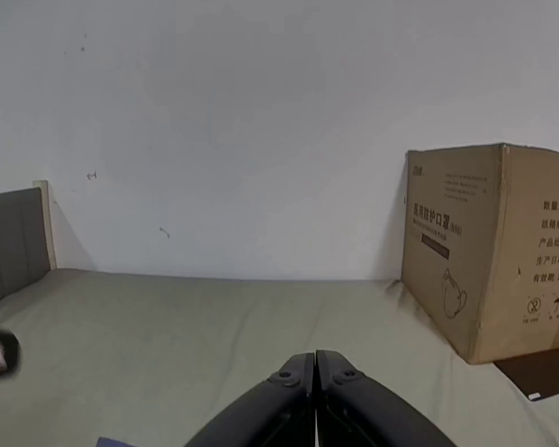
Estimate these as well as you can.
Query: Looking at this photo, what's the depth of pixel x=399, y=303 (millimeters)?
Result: 960 mm.
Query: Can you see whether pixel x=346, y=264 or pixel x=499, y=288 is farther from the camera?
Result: Pixel x=346, y=264.
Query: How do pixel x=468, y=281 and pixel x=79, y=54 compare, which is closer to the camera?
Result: Pixel x=468, y=281.
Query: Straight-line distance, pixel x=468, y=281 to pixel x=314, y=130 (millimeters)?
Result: 735 mm.
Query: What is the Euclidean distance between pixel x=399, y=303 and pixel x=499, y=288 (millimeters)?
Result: 421 mm.
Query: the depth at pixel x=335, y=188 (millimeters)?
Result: 1152 mm.
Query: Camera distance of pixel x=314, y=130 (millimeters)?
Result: 1118 mm.
